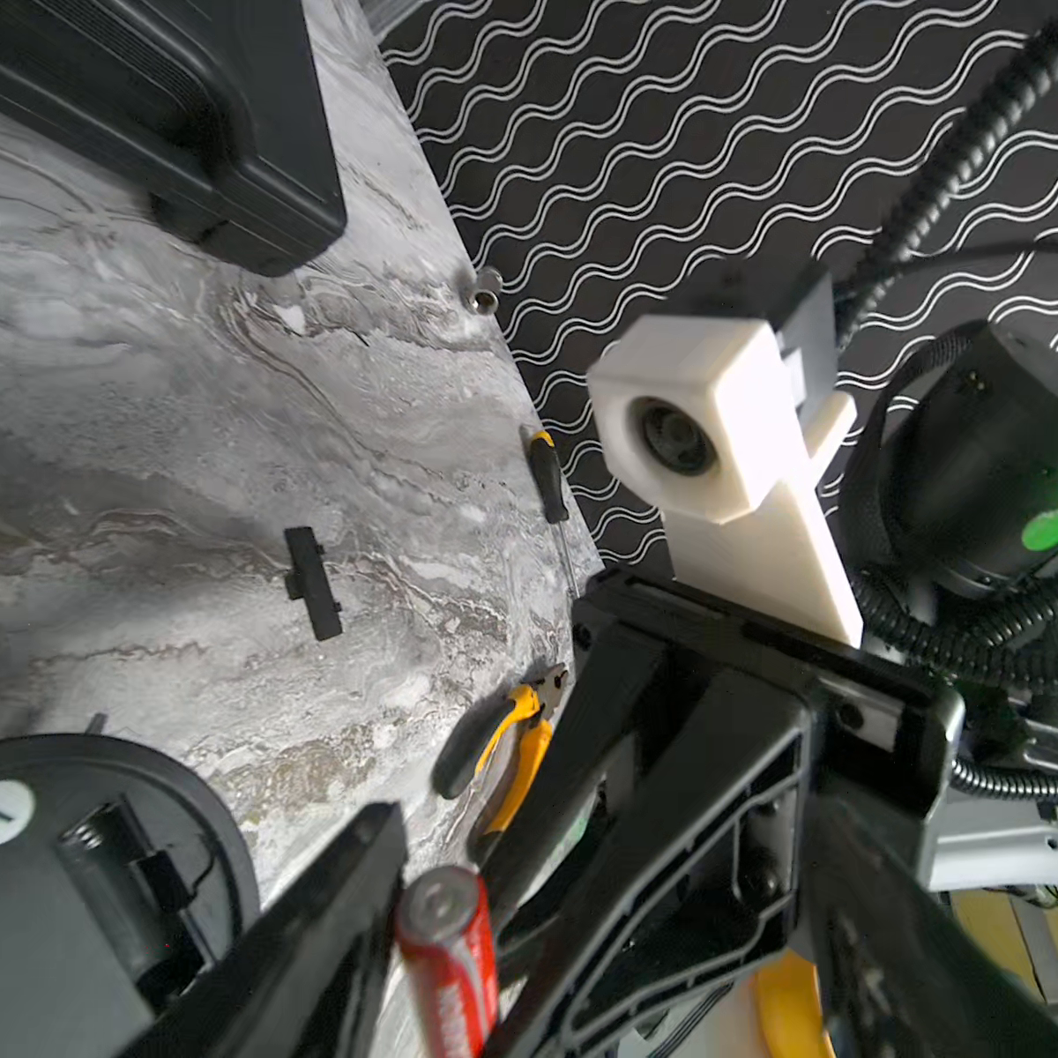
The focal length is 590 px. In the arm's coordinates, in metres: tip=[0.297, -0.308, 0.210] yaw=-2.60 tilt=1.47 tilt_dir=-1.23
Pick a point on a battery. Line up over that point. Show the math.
Battery: at (441, 909)
Going straight down, the gripper lands at: (58, 970)
Error right in the image ≈ -0.013 m, ignoring height (the point only appears right of the landing spot because of the viewpoint)
Error up in the image ≈ -0.011 m, ignoring height (the point only appears above the landing spot because of the viewpoint)
Image right, in the arm's axes = (cos(yaw), sin(yaw)) = (cos(-2.60), sin(-2.60)) = (-0.857, -0.516)
Image up, in the arm's axes = (-sin(yaw), cos(yaw)) = (0.516, -0.857)
Move = error right * image right + error up * image up = -0.013 * (-0.857, -0.516) + (-0.011) * (0.516, -0.857) = (0.005, 0.016) m
New position = tip + move = (0.297, -0.308) + (0.005, 0.016) = (0.302, -0.292) m
Length of the move = sqrt(0.005^2 + 0.016^2) = 0.017 m
Lined up before the move (within 0.02 m)? 0.017 < 0.02, so yes
